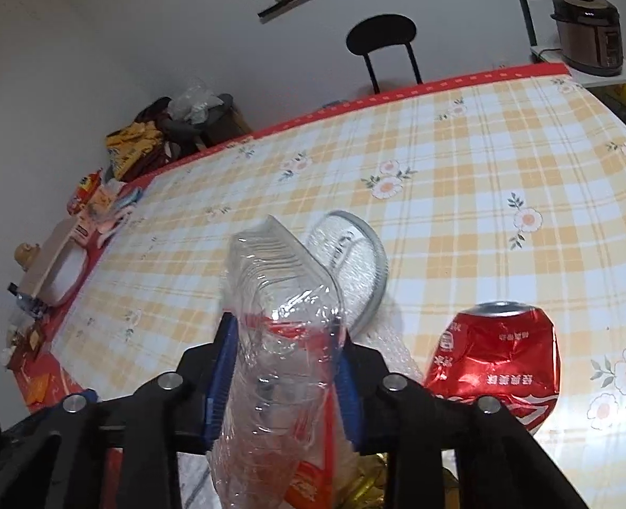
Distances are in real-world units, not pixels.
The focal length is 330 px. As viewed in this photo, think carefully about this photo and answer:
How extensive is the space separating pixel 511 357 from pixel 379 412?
0.521 feet

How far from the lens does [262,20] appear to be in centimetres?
106.1

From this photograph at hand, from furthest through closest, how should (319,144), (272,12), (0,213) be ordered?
(272,12) → (0,213) → (319,144)

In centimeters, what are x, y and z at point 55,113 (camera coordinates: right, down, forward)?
(-105.2, -57.6, 93.3)

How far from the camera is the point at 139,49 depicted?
3.842 ft

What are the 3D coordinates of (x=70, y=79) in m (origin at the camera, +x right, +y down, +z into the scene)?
(-1.056, -0.772, 0.982)

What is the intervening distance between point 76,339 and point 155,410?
2.210ft

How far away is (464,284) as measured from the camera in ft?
0.864

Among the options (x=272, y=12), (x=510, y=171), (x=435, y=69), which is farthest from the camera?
(x=435, y=69)

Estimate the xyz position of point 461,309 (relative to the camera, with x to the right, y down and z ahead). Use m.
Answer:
(0.126, 0.047, 0.253)

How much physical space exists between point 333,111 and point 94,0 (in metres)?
1.463

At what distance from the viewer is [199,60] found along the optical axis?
4.018 feet

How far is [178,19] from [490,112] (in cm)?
135.7

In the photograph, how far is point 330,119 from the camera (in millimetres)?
563

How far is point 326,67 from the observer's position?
3.967 feet

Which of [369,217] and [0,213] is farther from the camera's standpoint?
[0,213]

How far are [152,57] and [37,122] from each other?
0.646 meters

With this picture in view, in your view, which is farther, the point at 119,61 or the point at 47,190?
the point at 119,61

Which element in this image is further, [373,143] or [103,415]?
[373,143]

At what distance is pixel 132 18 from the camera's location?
103.4 cm

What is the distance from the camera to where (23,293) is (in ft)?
1.924

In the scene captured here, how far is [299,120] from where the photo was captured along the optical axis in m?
0.628

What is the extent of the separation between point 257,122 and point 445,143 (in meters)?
1.284
